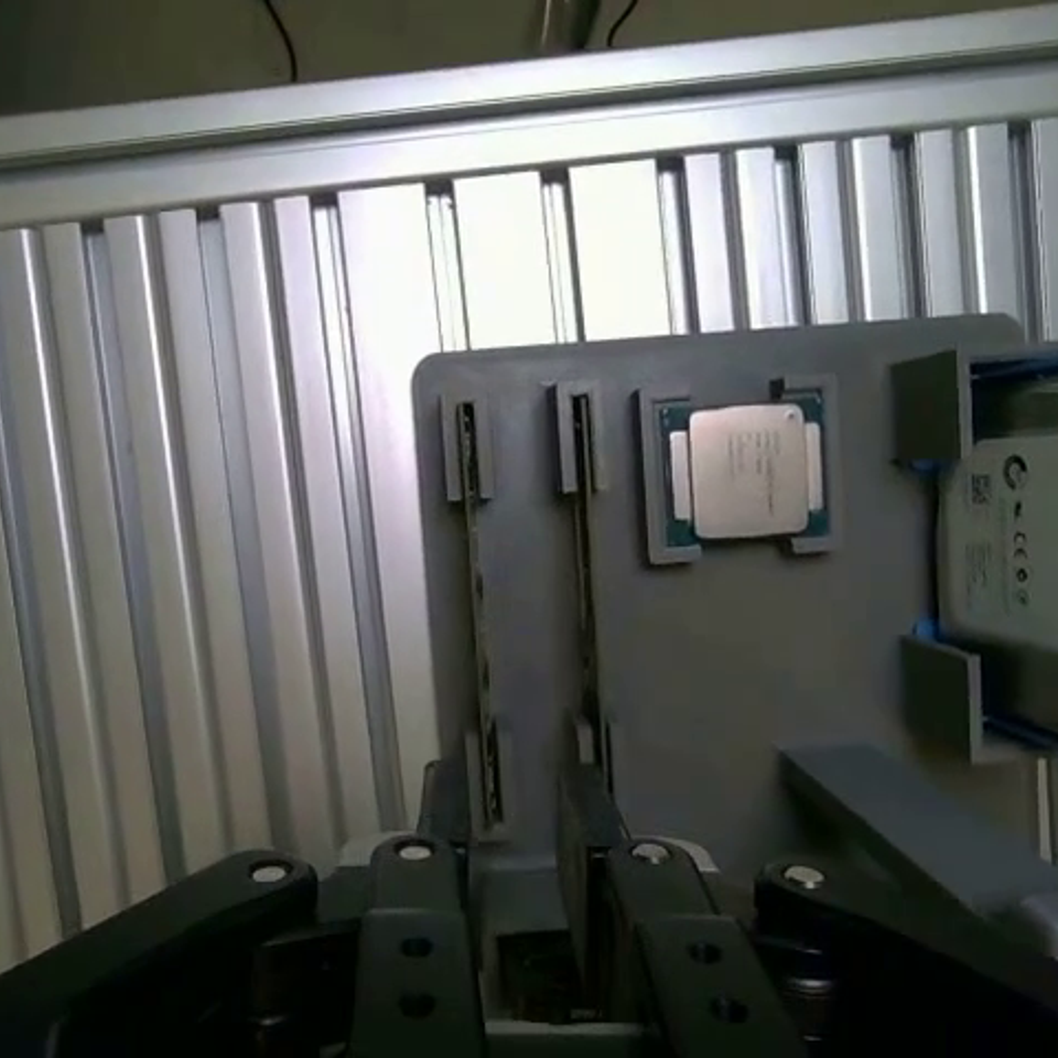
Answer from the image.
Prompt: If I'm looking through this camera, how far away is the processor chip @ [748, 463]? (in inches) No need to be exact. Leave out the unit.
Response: 11

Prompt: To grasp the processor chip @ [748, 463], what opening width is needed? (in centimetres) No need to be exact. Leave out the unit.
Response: 4

